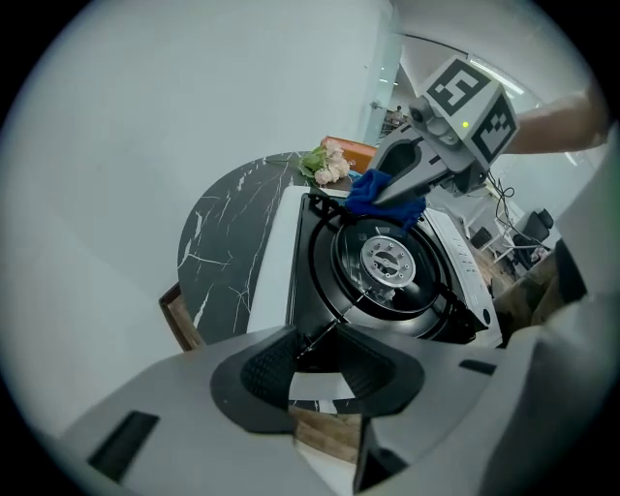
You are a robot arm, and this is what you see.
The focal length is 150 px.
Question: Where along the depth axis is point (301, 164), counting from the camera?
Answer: Depth: 0.419 m.

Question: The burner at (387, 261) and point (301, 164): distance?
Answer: Roughly 0.403 m in a straight line.

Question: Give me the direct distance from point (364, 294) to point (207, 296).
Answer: They're about 0.219 m apart.

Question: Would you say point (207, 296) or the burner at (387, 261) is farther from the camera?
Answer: Point (207, 296) is further away.

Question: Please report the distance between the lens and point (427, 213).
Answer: It's roughly 0.222 m from the lens.

